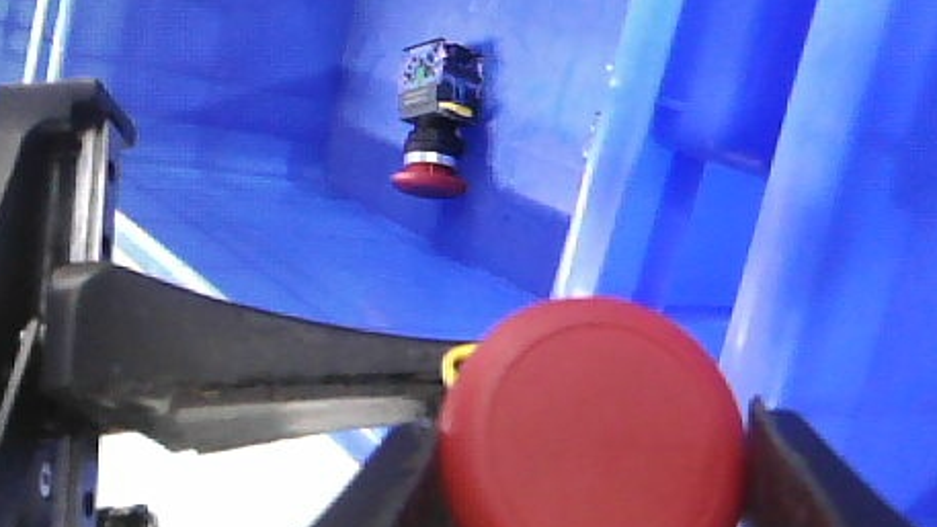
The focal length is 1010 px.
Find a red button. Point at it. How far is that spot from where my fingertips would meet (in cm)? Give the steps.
Where the fingertips would meet: pixel (601, 495), depth ≈ 11.7 cm
Red button: pixel (593, 456), depth ≈ 10.5 cm
Forward = object depth - fingertip depth = 10.5 - 11.7 = -1.2 cm
Right of the fingertips ≈ -0.1 cm
Down from the fingertips ≈ -0.7 cm
Distance = √(forward² + right² + down²) = √((-1.2)² + (-0.1)² + (-0.7)²) = 1.4 cm
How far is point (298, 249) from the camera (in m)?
0.49
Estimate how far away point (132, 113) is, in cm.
55.9
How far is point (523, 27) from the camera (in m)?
0.51
